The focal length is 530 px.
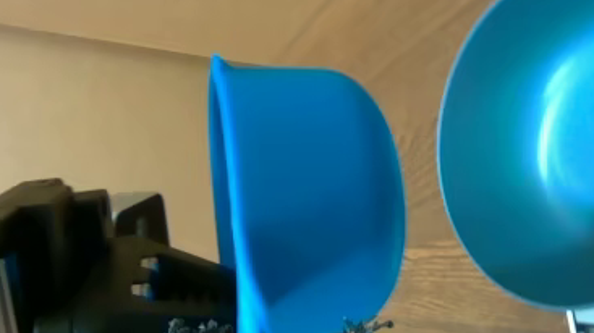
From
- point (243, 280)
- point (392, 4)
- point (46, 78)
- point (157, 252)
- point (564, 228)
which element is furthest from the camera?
point (46, 78)

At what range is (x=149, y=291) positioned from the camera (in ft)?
0.48

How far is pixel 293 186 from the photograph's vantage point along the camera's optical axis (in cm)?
11.5

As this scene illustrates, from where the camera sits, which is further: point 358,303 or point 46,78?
point 46,78

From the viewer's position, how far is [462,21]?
477mm

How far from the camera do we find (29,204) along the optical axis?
136 millimetres

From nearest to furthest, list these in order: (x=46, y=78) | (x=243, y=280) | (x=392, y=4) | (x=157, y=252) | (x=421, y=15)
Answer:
(x=243, y=280) < (x=157, y=252) < (x=421, y=15) < (x=392, y=4) < (x=46, y=78)

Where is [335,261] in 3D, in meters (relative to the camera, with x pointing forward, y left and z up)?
(0.119, -0.009, -0.021)

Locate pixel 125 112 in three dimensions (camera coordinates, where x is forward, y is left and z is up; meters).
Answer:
(0.877, 0.289, 0.091)

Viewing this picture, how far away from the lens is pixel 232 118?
0.12 metres

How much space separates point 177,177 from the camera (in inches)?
35.85

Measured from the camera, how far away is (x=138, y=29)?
0.83 meters

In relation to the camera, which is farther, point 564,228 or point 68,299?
point 564,228

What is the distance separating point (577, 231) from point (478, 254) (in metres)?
0.06

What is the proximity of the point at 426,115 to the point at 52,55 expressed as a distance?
62.0cm

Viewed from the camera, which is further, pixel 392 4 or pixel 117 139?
pixel 117 139

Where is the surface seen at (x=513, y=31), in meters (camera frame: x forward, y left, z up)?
(0.304, -0.125, 0.078)

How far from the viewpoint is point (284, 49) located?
903 mm

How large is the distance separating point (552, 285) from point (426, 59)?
0.30 m

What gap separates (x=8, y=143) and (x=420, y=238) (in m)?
0.63

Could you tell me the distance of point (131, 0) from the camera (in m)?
0.75

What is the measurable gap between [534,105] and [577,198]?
0.06 metres

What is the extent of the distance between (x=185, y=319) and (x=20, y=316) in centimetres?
3.9
